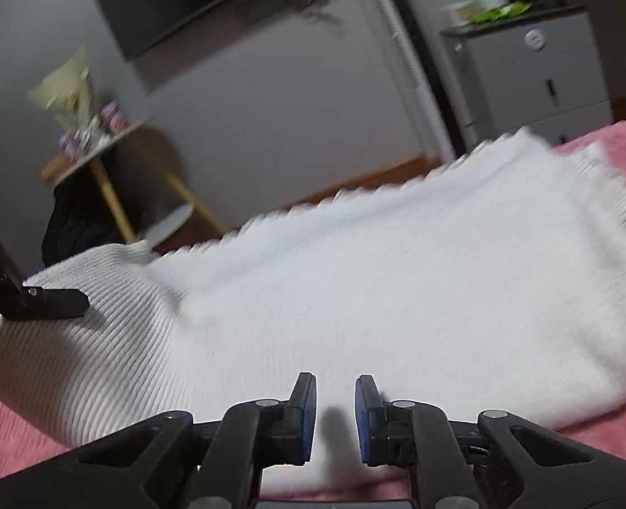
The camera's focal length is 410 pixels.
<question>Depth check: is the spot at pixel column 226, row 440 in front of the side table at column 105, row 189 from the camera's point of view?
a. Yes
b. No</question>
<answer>a</answer>
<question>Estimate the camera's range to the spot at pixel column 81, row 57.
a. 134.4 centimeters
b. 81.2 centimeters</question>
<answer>a</answer>
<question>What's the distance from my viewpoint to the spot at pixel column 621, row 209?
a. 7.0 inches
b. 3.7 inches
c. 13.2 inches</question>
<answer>a</answer>
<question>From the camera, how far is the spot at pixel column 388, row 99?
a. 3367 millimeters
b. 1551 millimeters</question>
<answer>b</answer>
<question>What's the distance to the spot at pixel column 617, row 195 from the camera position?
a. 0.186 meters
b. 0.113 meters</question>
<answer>a</answer>
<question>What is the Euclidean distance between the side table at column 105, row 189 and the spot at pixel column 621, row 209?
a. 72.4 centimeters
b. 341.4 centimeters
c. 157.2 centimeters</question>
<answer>c</answer>
